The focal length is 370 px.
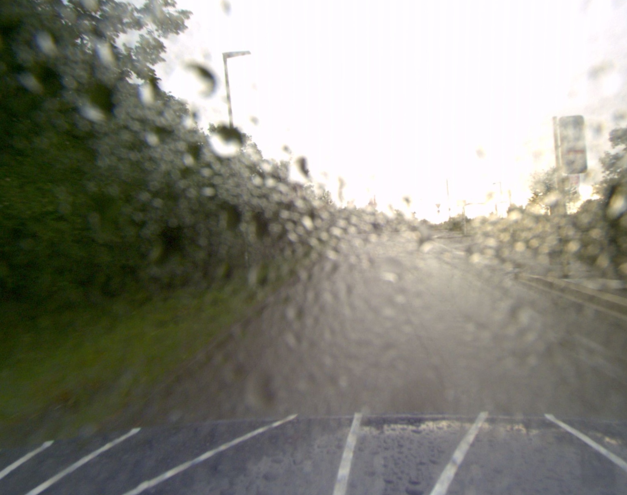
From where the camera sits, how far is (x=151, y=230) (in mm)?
8914

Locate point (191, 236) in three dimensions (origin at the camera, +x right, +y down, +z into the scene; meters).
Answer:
(-2.84, -0.28, 9.30)

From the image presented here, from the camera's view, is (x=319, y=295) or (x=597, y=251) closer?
(x=319, y=295)

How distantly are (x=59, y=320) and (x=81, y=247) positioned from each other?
1748 mm

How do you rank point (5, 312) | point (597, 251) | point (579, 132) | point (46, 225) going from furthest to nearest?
point (597, 251) → point (579, 132) → point (5, 312) → point (46, 225)

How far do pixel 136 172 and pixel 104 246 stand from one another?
4.53 meters

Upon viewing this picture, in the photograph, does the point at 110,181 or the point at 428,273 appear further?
the point at 428,273

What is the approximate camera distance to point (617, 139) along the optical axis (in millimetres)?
9368

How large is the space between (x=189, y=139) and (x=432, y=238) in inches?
714

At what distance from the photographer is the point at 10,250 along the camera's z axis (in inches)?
231

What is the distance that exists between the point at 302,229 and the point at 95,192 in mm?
11966

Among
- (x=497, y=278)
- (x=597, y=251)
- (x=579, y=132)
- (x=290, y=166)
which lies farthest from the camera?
(x=290, y=166)

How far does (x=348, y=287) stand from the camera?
9751 millimetres

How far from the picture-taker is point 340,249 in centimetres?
2224

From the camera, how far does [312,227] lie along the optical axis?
19.9m

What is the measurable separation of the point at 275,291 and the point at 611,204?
31.2ft

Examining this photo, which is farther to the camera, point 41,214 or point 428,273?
point 428,273

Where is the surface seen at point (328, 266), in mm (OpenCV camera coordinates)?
(678, 722, 14501)

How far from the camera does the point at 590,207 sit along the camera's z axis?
11.2 meters

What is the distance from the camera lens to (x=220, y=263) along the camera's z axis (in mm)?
9853

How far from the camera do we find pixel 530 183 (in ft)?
142

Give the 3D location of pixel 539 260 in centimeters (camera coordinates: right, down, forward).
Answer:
(728, 43, 1111)

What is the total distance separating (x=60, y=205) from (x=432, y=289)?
7.32 metres
